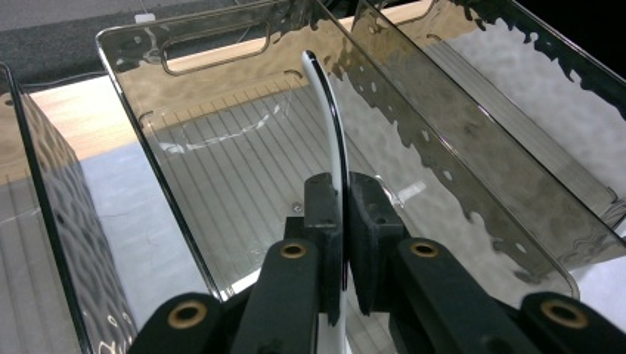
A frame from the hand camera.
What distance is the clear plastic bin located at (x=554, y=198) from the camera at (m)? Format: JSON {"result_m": 0.198}
